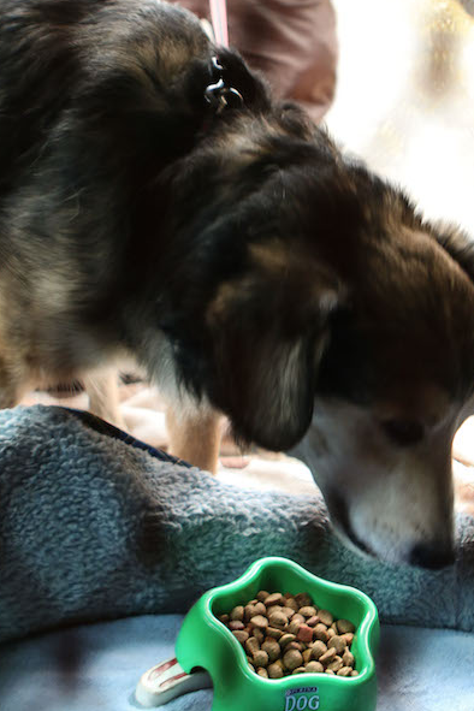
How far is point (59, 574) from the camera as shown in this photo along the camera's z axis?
110 centimetres

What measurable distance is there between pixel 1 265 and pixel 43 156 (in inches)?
5.9

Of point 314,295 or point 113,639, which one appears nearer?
point 314,295

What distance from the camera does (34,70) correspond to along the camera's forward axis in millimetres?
1170

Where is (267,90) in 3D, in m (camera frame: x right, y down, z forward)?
(0.04, -0.31, 1.15)

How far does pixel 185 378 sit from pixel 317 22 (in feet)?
2.35

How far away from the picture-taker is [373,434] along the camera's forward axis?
99cm

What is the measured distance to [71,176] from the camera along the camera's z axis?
1121mm

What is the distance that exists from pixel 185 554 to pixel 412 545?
0.27 metres

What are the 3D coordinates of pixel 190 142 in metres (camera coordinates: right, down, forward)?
(-0.05, -0.24, 1.08)

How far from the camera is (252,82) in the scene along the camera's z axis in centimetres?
113

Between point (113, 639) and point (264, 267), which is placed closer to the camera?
point (264, 267)

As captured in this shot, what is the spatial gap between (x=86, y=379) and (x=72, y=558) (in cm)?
37

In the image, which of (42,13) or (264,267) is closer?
(264,267)

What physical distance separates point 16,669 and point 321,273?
0.52 meters

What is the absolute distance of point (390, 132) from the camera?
176 cm

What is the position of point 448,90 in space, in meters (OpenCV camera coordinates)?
(0.38, -0.48, 1.75)

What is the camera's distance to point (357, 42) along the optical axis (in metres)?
1.63

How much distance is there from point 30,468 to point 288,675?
0.34 meters

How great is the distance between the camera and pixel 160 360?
1.11 m

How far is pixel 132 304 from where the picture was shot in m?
1.12
